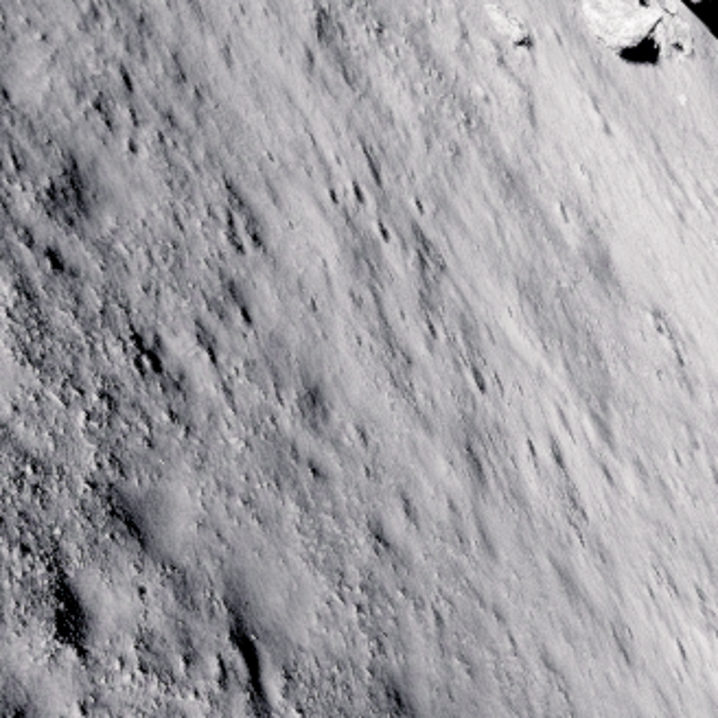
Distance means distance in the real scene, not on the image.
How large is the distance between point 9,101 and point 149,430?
441 cm

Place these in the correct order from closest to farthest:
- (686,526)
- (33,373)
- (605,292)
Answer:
(33,373), (686,526), (605,292)

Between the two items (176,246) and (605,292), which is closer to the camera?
(176,246)

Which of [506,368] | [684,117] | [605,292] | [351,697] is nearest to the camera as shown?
[351,697]

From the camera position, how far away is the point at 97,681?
5735 millimetres

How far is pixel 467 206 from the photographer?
18.6 meters

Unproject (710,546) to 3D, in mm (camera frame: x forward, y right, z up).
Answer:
(17973, 8937, -4842)

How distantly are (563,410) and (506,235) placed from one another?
17.3 feet

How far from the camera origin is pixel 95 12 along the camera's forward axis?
10.8 m

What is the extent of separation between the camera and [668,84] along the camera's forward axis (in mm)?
37893

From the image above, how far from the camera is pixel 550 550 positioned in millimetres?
13242

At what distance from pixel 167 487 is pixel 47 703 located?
8.21ft

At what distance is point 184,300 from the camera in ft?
29.9

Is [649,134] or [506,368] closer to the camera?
[506,368]

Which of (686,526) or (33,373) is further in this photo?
(686,526)

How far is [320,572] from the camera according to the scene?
8.49 meters

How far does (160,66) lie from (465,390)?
7896 millimetres

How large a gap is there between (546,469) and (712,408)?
33.2 ft

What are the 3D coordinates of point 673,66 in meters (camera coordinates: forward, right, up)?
(39.56, 16.69, 15.41)

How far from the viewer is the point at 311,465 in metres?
9.41

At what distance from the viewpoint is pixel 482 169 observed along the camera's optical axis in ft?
66.5

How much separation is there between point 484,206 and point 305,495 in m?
12.5

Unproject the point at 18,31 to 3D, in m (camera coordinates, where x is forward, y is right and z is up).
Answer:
(9.27, -4.44, 4.21)
